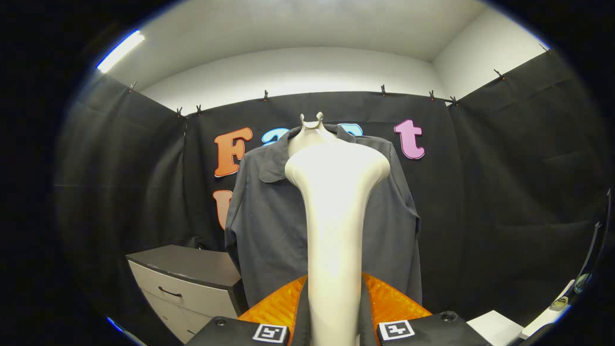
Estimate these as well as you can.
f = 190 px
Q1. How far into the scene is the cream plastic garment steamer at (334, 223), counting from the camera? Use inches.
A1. 4.6 inches.

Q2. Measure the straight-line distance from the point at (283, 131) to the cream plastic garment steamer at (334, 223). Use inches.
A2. 46.1 inches.

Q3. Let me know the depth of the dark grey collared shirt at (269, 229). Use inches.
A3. 16.3 inches.

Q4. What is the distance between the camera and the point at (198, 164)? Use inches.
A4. 48.1 inches.

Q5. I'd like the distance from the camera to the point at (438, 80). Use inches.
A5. 56.0 inches.

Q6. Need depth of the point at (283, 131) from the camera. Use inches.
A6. 48.0 inches.

